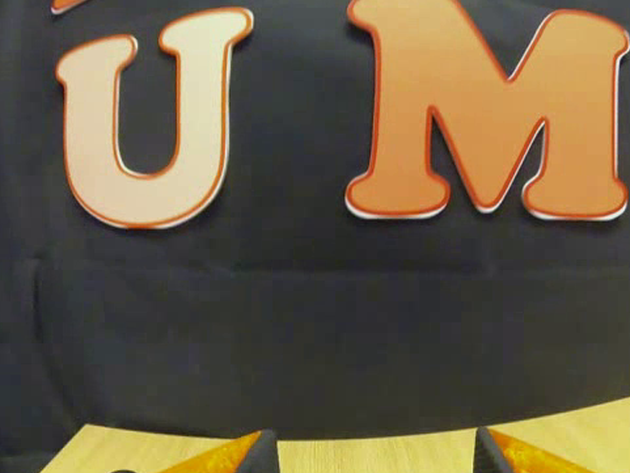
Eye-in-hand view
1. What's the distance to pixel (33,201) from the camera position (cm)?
54.4
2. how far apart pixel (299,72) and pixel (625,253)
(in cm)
50.1
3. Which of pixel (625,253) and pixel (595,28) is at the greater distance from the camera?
pixel (625,253)
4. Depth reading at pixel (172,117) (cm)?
48.9
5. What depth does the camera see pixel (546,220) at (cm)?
45.6
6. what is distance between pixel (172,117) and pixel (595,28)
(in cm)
55.7
